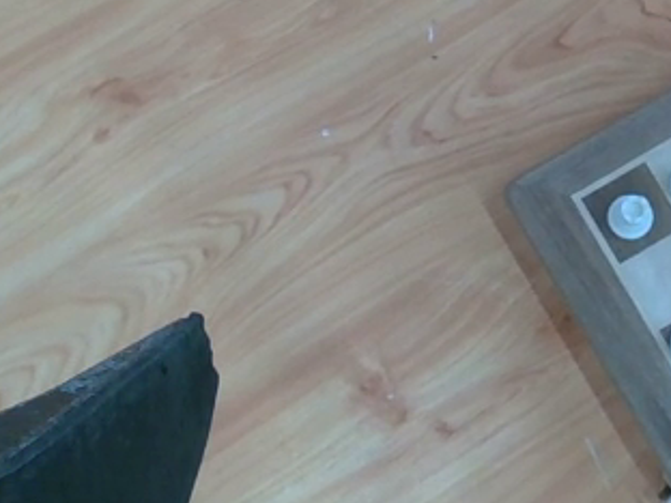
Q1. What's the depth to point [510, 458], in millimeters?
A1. It's 389mm away.

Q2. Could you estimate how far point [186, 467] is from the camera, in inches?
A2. Roughly 5.6in.

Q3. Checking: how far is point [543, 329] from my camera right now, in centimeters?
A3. Looks like 39.1cm.

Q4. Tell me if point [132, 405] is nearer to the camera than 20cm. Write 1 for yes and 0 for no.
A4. 1

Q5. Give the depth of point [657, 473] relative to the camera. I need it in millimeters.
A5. Close to 375mm.

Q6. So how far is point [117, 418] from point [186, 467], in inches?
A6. Roughly 1.1in in a straight line.

